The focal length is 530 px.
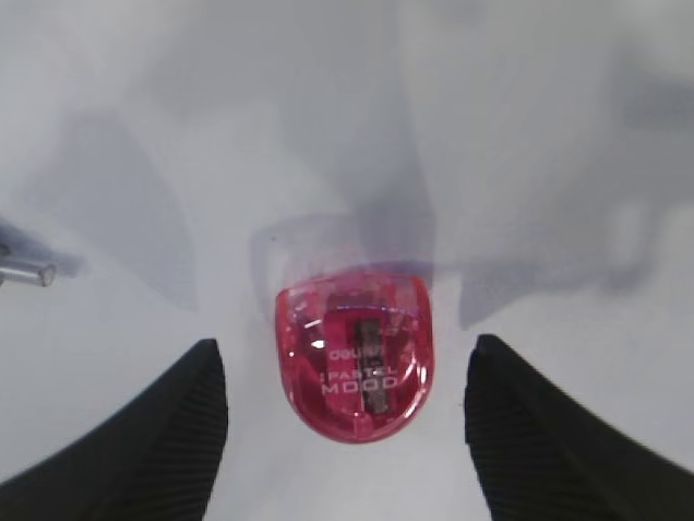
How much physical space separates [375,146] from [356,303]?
3.6 cm

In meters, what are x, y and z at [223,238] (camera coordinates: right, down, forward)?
(-0.030, -0.005, 0.130)

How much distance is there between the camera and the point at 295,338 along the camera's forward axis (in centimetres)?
12.3

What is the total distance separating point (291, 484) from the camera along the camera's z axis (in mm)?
158

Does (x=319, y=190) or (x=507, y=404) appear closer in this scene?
(x=507, y=404)

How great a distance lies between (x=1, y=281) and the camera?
0.418 feet

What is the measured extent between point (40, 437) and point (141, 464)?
96 mm

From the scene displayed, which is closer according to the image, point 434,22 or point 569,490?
point 569,490

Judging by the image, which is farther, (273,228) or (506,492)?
(273,228)

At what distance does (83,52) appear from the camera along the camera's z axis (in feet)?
0.371

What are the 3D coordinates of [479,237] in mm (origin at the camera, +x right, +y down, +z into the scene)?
(33, -6, 132)

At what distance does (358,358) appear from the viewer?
0.402ft

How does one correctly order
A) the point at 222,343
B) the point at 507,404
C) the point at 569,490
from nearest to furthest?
the point at 569,490
the point at 507,404
the point at 222,343

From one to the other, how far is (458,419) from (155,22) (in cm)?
12.5

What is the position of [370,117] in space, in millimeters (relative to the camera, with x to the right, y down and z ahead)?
(5, -32, 120)

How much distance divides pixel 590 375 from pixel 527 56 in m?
0.086

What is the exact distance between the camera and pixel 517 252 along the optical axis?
0.133 m

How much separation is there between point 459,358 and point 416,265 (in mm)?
30

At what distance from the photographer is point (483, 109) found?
12.0cm

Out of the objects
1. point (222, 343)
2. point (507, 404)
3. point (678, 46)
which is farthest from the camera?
point (222, 343)

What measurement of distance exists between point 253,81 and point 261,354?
2.71 inches

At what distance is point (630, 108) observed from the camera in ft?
0.397

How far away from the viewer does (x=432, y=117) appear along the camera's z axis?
12.0 centimetres
